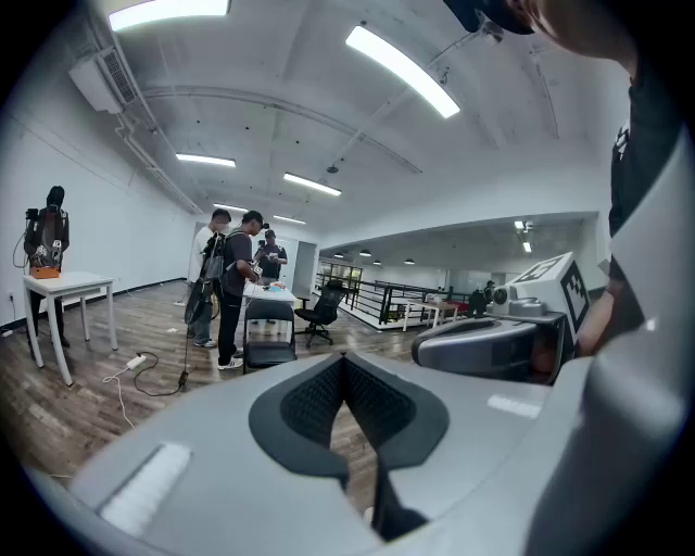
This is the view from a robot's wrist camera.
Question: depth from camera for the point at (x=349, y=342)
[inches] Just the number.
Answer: 102.9

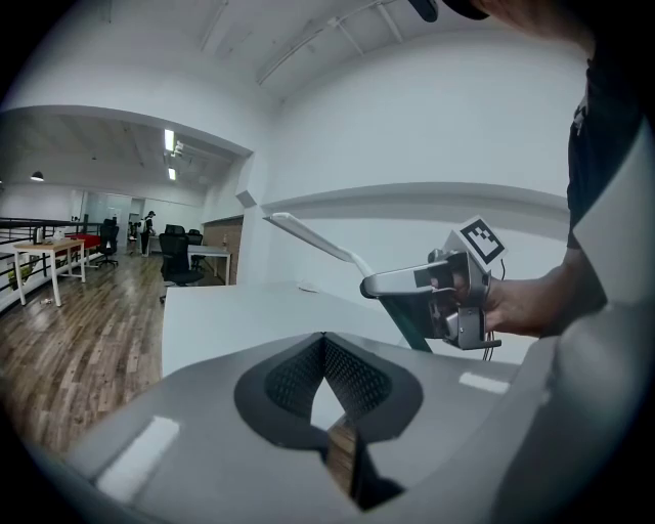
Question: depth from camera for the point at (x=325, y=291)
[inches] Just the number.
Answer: 47.5

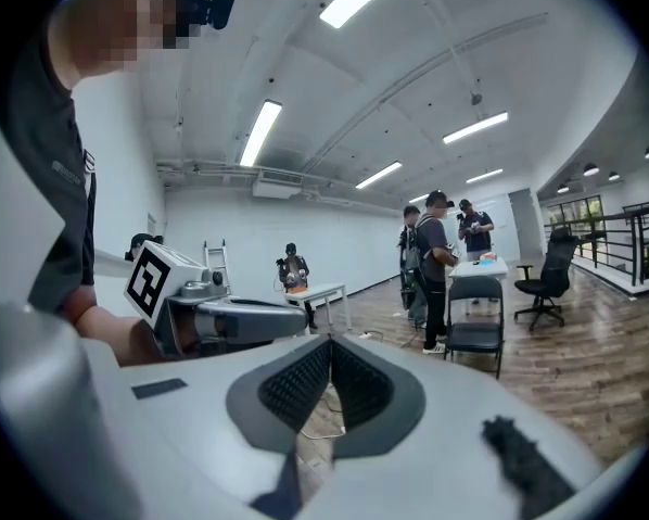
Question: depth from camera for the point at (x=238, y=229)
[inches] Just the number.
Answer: 127.9

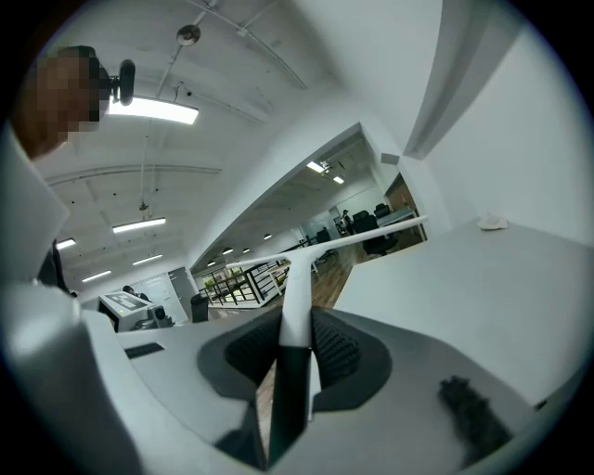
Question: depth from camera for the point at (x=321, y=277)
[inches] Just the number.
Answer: 137.8

